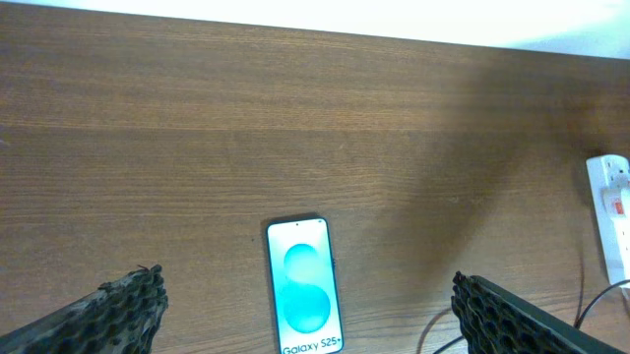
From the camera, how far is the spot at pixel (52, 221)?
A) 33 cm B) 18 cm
A
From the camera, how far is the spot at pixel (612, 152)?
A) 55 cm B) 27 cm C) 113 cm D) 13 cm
A
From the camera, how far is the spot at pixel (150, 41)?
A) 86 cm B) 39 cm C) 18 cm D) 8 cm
B
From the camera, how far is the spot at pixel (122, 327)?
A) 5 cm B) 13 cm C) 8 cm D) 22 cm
C
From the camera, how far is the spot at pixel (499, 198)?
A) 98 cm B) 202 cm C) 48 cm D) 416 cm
C
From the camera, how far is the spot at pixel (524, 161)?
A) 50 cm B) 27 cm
A
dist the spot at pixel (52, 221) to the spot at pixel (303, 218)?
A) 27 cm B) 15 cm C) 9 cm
A
